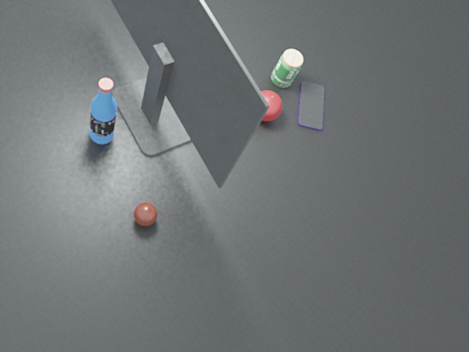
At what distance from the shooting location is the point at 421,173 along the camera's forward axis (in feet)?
5.330

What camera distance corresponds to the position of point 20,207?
128.6 cm

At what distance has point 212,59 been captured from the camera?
1.069m

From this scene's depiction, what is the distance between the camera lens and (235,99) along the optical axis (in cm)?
104.9

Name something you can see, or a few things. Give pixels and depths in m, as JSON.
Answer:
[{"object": "jar", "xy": [287, 68], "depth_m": 1.540}, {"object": "bottle", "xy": [103, 114], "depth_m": 1.277}]

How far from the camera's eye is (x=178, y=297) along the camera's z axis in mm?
1293

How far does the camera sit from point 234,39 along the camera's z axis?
1.653 m

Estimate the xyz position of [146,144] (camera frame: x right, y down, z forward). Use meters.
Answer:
(-0.228, -0.081, 1.424)

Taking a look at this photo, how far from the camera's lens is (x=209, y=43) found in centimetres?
105.3

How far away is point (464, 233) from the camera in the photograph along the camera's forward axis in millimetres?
1576

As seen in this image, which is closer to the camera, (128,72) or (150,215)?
(150,215)

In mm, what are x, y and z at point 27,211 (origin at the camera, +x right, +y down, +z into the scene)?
(-483, 83, 1286)

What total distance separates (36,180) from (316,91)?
83.0 centimetres

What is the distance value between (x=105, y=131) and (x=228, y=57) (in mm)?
466

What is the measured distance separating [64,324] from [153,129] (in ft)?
1.747

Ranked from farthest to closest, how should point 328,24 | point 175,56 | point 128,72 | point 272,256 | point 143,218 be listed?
point 328,24 > point 128,72 > point 272,256 > point 143,218 > point 175,56

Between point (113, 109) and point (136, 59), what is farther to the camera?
point (136, 59)

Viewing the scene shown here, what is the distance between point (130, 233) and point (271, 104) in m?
0.512
